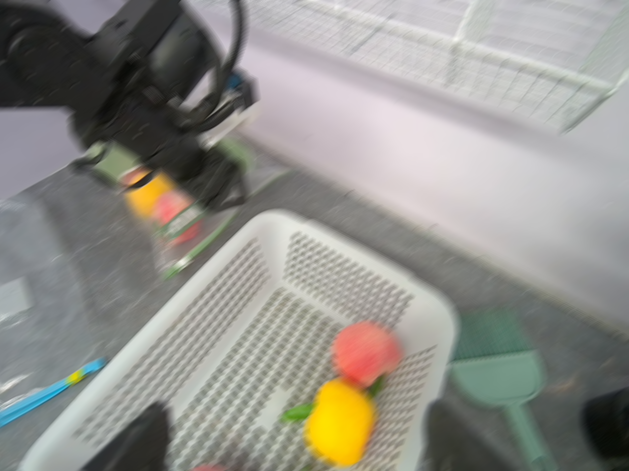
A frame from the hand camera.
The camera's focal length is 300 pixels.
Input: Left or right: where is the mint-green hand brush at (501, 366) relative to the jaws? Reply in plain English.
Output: In this image, the mint-green hand brush at (501, 366) sits on the gripper's right.
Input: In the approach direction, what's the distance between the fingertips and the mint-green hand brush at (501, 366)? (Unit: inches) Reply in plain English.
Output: Along the tool axis, the mint-green hand brush at (501, 366) sits beyond the tool tip by 9 inches.
